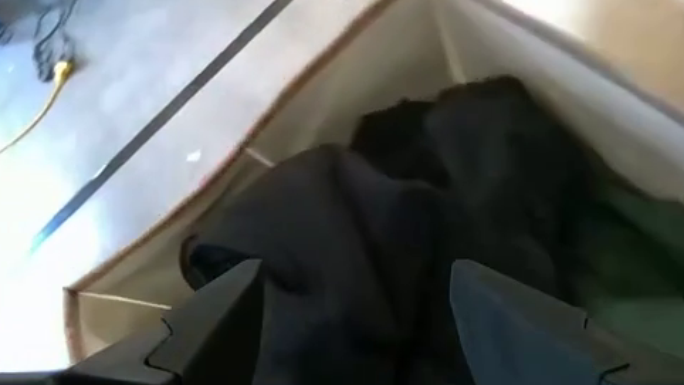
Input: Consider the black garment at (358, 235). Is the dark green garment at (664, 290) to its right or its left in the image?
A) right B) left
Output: A
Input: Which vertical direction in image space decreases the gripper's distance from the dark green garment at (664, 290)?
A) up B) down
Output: B
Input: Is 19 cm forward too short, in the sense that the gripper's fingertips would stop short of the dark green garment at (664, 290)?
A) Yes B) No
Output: B
